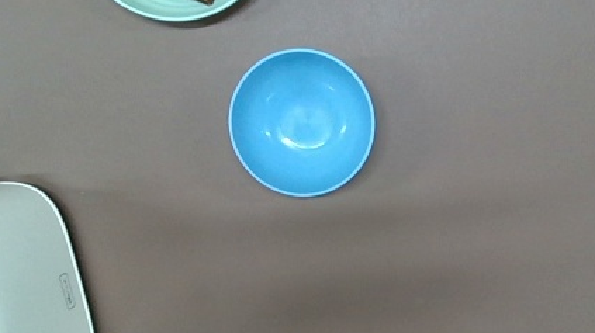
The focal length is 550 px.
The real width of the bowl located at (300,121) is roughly 0.13 m.
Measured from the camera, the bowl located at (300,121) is 0.53 m away.
